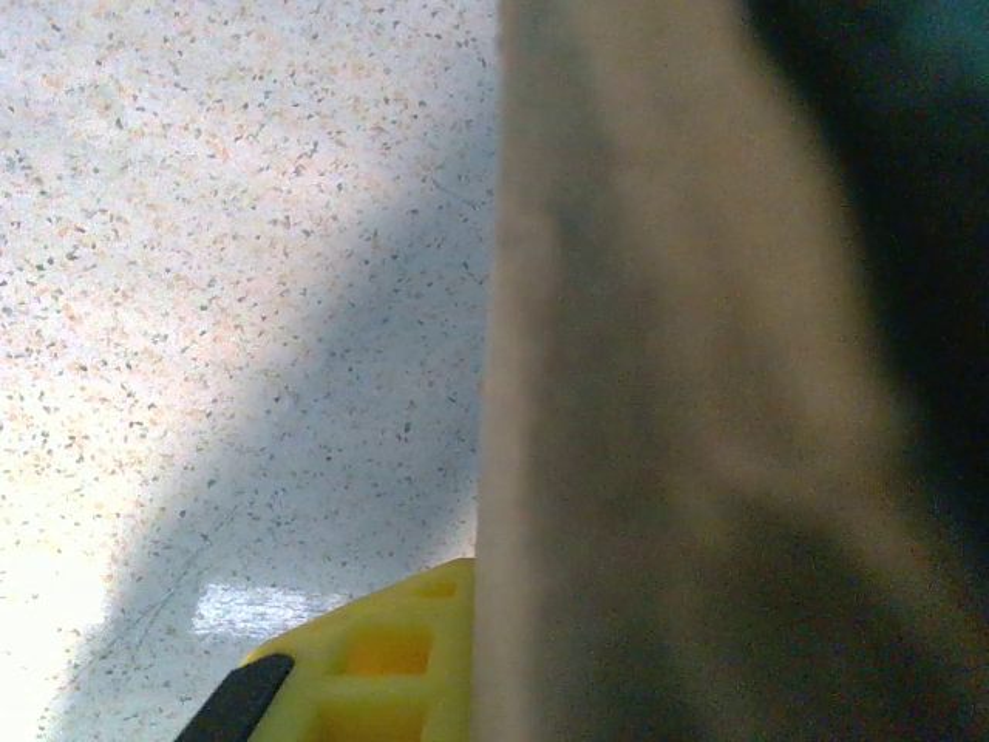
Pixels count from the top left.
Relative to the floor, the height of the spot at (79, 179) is 0.000 m.
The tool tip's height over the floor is 0.214 m.
